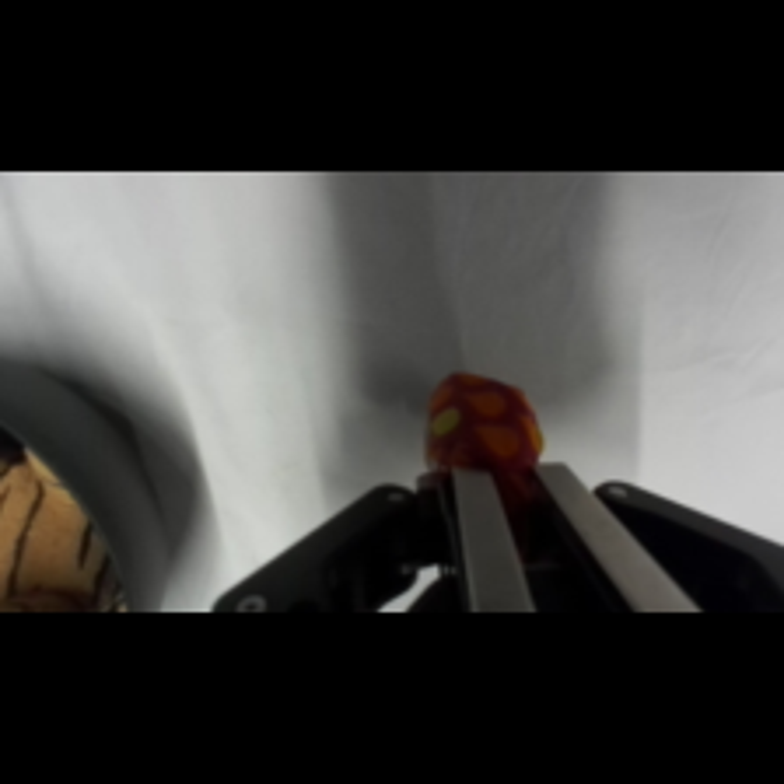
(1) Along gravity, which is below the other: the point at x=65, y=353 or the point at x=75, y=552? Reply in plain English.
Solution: The one that's lower is the point at x=65, y=353.
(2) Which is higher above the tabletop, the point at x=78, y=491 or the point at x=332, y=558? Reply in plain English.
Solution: The one that's higher is the point at x=332, y=558.
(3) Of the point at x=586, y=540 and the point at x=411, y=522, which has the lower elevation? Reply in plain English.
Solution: Of the point at x=586, y=540 and the point at x=411, y=522, the point at x=411, y=522 is lower.
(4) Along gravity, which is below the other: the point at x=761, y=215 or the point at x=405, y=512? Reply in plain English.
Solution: Of the point at x=761, y=215 and the point at x=405, y=512, the point at x=761, y=215 is lower.
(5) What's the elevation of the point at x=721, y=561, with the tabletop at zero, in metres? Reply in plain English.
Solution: The point at x=721, y=561 is 0.094 m above the tabletop.
